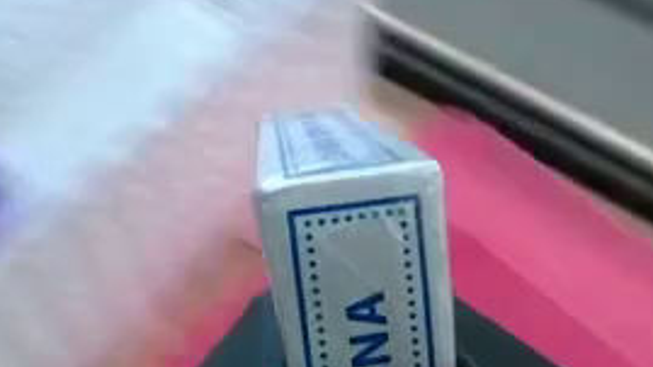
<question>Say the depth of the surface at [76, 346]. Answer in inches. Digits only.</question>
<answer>12.7</answer>
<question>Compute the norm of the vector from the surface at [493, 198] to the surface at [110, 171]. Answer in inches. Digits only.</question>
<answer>8.2</answer>
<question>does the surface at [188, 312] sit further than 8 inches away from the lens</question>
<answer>Yes.</answer>
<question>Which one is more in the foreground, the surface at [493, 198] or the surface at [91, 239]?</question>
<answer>surface at [91, 239]</answer>
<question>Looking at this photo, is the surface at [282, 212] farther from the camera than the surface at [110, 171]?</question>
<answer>No.</answer>
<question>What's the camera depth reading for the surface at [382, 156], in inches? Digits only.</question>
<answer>3.1</answer>
